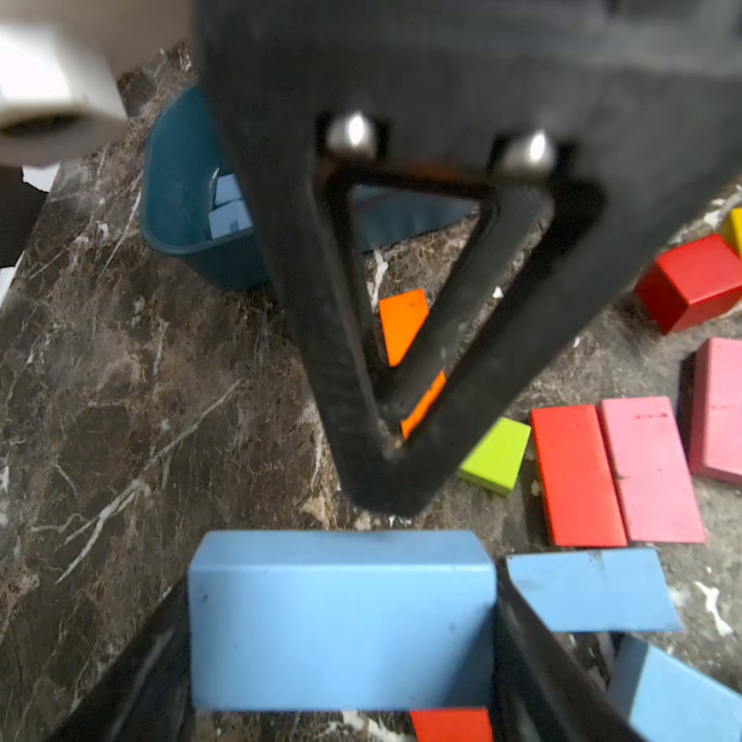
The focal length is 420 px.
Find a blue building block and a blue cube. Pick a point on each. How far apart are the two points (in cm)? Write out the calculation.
Blue building block: pixel (331, 621), depth ≈ 8.1 cm
Blue cube: pixel (677, 706), depth ≈ 14.8 cm
Gap across the image ≈ 13.9 cm
Depth gap = 14.8 - 8.1 = 6.7 cm
Straight-line distance = √(gap across the image² + depth gap²) = √(13.9² + 6.7²) = 15.4 cm
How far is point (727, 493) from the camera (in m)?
0.19
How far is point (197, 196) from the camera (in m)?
0.35
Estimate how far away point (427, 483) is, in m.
0.08
